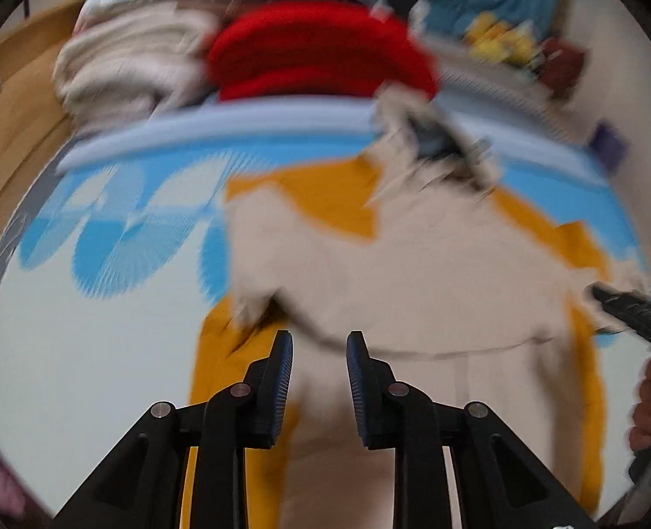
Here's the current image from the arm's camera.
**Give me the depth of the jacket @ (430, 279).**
30.8 cm.

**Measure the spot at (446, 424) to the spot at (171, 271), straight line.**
34.6 cm.

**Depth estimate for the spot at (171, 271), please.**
31.2 cm.

